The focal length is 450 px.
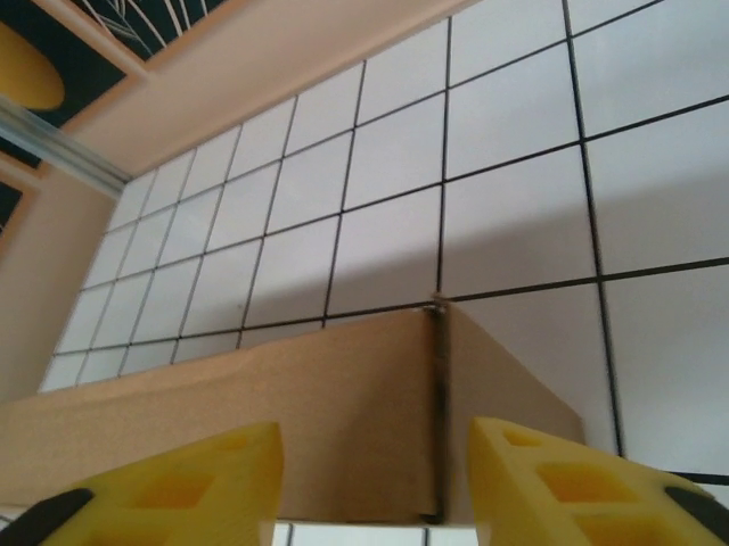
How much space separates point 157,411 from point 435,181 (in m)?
0.26

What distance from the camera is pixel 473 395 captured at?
0.12 metres

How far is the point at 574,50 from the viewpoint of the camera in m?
0.33

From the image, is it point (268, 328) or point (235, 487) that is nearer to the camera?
point (235, 487)

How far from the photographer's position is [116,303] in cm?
59.1

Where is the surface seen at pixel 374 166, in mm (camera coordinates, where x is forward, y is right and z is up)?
(402, 9, 99)

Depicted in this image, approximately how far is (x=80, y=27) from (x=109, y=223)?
29.3 centimetres

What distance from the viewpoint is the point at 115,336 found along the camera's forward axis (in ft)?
1.82

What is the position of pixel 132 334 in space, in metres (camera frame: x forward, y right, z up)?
(0.532, -0.275, -0.068)

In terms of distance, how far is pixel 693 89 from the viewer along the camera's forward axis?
26.3cm

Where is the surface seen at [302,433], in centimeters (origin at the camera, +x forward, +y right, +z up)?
(11.9, -1.6, -4.1)

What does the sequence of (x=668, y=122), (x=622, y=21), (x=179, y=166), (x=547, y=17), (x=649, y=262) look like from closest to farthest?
(x=649, y=262)
(x=668, y=122)
(x=622, y=21)
(x=547, y=17)
(x=179, y=166)

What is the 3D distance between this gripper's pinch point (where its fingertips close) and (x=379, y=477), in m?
0.01

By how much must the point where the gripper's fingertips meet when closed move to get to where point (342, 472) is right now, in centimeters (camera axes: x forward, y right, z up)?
(1.4, -0.7, -1.2)

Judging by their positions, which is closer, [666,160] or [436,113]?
[666,160]

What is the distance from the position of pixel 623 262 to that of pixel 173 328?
1.400 feet

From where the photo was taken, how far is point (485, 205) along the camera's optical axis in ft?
1.03

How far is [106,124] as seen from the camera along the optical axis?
0.69 meters

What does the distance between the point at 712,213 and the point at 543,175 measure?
0.10m

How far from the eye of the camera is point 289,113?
531mm

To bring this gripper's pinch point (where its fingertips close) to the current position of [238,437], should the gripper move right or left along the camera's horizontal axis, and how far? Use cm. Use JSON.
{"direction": "left", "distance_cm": 2.5}

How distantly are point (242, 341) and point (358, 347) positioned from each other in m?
0.31

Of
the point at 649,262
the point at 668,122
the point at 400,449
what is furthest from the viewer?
the point at 668,122

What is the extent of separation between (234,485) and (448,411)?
0.183 ft

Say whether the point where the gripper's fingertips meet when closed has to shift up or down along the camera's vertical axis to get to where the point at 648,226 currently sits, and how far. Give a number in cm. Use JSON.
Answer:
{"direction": "up", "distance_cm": 6.2}

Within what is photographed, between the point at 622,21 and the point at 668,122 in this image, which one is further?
the point at 622,21

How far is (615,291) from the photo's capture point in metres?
0.24
